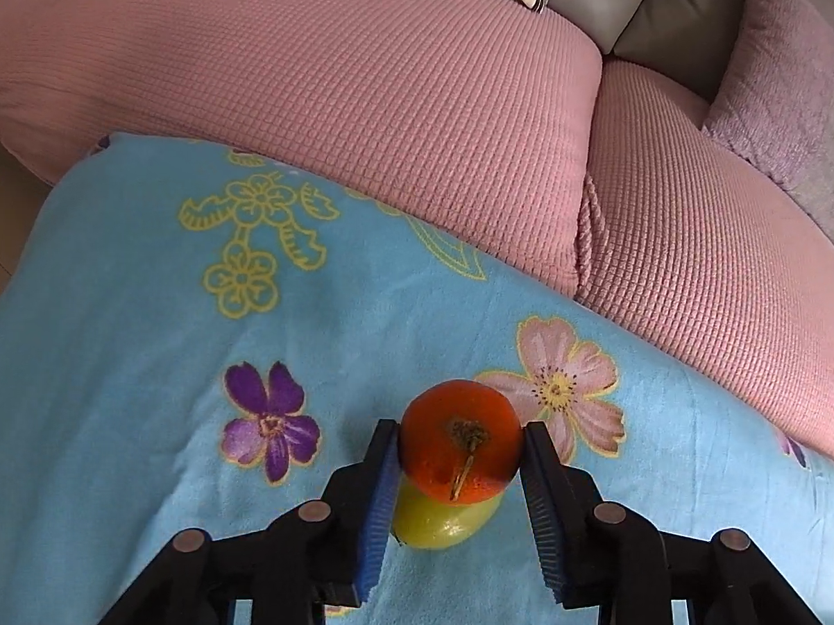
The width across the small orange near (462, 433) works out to 3.1 centimetres.
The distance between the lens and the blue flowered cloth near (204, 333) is 16.1 centimetres.
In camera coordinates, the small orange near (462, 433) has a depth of 10.1 centimetres.
